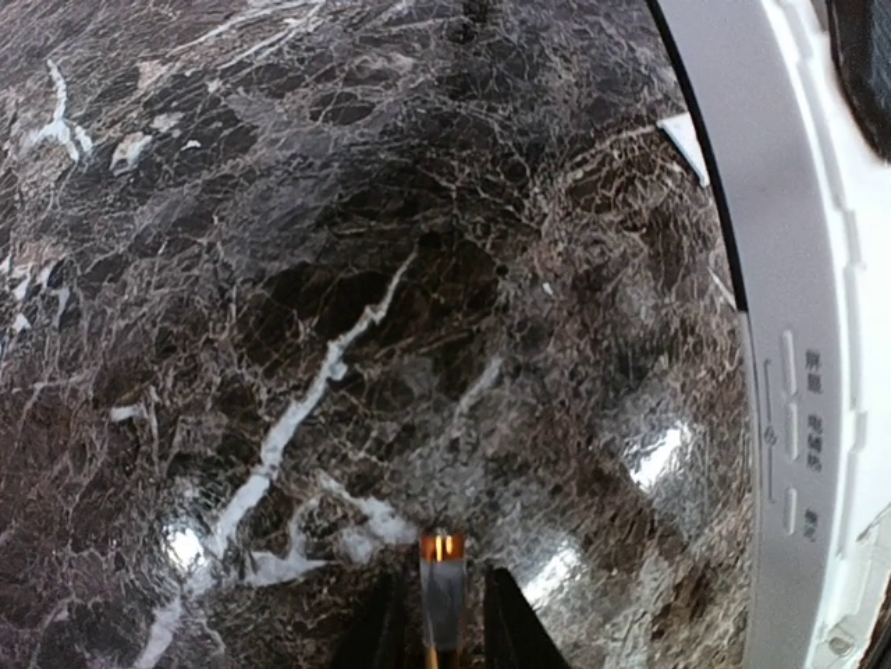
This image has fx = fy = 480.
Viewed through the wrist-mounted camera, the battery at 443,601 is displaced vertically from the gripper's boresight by 0.014 m down.
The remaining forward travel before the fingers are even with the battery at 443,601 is 0.006 m.
